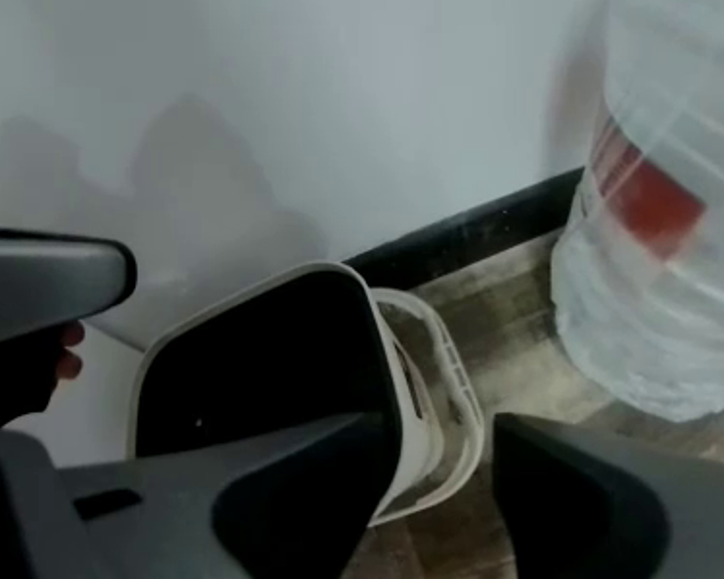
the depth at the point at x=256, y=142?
23.0 cm
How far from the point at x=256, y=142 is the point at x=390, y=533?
45.2 cm
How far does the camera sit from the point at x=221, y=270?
34.0 cm
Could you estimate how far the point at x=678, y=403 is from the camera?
15.8 cm
